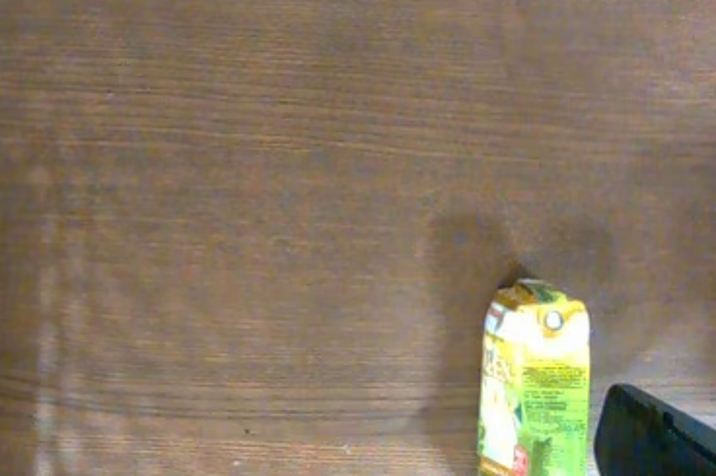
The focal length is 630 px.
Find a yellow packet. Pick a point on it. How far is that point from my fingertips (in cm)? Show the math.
Where the fingertips would meet: pixel (286, 425), depth: about 9.5 cm
Yellow packet: pixel (534, 383), depth: about 33.2 cm
Ahead = object depth - fingertip depth = 33.2 - 9.5 = 23.7 cm
Right of the fingertips: about 12.8 cm
Down from the fingertips: about 6.2 cm
Distance = sqrt(ahead^2 + right^2 + down^2) = sqrt(23.7^2 + 12.8^2 + 6.2^2) = 27.6 cm
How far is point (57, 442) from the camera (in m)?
0.382
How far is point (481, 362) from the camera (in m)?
0.384
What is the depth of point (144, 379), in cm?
38.3
